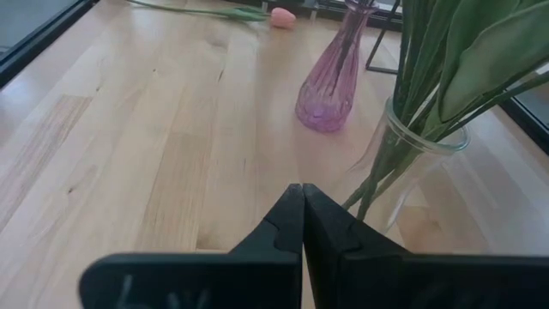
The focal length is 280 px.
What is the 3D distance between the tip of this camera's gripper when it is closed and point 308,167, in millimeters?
194

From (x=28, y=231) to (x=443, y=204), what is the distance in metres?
0.377

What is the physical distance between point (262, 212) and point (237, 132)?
0.345ft

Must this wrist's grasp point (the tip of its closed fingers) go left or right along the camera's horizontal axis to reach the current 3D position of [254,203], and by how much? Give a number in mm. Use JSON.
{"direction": "left", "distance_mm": 31}

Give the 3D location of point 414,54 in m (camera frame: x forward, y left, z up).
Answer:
(0.128, -0.063, 0.046)

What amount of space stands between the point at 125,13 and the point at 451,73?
0.518 meters

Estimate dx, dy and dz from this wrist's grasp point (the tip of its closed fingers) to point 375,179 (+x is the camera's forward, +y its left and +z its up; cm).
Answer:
(6.8, -5.2, 0.2)

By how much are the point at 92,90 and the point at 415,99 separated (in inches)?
13.41

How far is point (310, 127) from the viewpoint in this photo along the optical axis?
1.133 feet

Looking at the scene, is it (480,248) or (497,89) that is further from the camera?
(480,248)

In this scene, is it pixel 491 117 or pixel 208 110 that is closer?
pixel 208 110

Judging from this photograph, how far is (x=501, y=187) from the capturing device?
0.336 m

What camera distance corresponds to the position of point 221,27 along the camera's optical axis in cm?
48.7

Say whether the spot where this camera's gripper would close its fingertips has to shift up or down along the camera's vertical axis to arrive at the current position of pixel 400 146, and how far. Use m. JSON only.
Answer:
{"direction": "up", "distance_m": 0.023}

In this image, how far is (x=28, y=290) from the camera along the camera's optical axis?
183 mm

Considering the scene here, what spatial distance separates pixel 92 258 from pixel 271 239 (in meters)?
0.200

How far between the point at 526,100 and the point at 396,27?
0.293m

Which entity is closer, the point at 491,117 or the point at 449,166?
the point at 449,166

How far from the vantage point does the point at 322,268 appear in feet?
0.246

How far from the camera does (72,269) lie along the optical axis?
0.643ft

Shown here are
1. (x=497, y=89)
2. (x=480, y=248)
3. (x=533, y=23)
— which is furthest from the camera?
(x=480, y=248)

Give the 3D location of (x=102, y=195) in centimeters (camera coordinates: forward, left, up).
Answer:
(23.7, 14.9, -3.5)

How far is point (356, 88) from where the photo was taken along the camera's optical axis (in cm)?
42.9

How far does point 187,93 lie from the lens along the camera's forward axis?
35.0cm

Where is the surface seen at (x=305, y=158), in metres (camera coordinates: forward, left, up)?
(0.310, -0.032, -0.005)

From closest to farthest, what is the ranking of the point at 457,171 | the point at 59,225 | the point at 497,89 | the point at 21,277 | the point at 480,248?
the point at 497,89
the point at 21,277
the point at 59,225
the point at 480,248
the point at 457,171

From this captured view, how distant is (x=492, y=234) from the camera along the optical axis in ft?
0.938
